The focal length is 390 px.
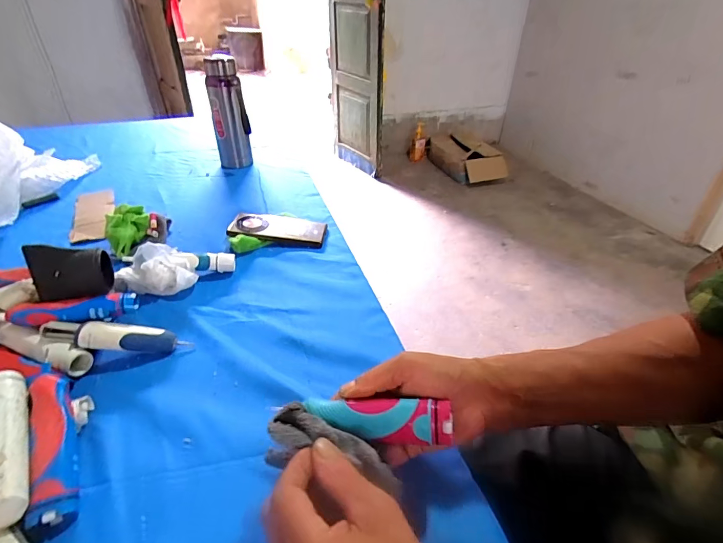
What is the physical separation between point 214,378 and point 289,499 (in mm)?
224

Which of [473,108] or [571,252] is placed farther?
[473,108]

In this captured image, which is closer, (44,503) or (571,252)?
(44,503)

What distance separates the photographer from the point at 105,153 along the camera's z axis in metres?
0.993

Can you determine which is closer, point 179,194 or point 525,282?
point 179,194

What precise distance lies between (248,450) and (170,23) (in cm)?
211.1

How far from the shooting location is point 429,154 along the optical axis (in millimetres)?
2403

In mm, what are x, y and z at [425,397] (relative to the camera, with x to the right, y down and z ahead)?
(53, 106, 327)

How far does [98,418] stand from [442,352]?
0.934 m

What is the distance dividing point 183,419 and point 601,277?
169.7 cm

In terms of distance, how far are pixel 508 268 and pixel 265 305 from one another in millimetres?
1331

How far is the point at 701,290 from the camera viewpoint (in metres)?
0.322

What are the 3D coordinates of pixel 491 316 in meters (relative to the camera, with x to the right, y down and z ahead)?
(0.449, 0.154, 1.346)

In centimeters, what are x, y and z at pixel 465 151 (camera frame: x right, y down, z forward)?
(60.5, -69.4, 226.7)

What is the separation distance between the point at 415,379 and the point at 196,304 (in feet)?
1.137

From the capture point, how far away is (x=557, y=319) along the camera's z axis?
1.411m

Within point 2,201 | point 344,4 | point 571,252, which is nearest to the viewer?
point 2,201

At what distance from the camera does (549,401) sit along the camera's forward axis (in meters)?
0.331

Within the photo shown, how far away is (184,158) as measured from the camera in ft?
3.287

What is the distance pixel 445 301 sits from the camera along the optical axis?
55.57 inches

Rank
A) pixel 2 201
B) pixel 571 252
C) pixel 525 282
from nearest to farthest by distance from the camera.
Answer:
pixel 2 201 → pixel 525 282 → pixel 571 252

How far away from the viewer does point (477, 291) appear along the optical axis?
1.506 meters

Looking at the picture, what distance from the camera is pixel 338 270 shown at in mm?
607
